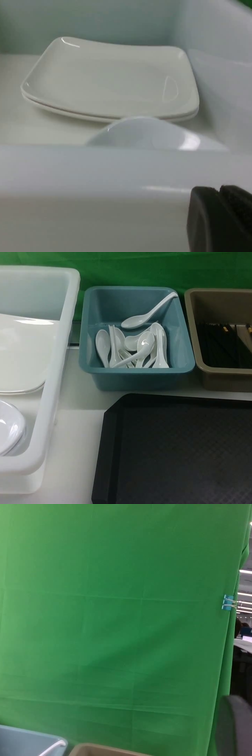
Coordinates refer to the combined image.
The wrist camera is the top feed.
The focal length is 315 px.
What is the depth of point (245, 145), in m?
0.33
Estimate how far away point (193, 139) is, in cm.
31.4
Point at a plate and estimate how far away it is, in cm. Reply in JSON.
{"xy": [112, 83], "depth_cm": 46.8}
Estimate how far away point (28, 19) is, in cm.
54.2
